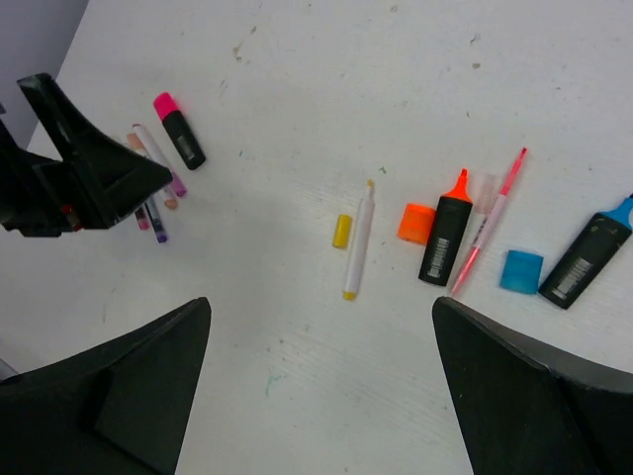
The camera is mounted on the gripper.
Moving the white pen located at (x=366, y=208) only sideways to close the gap with the thin pink pen located at (x=489, y=225), does it go right or left?
Answer:
Right.
Which side of the thin pink pen located at (x=489, y=225), left or right in the camera view, faces away from the white pen located at (x=366, y=208)?
Answer:
Right.
Which direction, left or right from the camera's perspective, does the blue cap located at (x=521, y=269) travel if someone pushes it directly toward the yellow cap located at (x=343, y=225)?
Answer:
Left.
If you stood behind the lens, would the yellow cap located at (x=343, y=225) be on your right compared to the blue cap located at (x=521, y=269)?
Answer:
No.
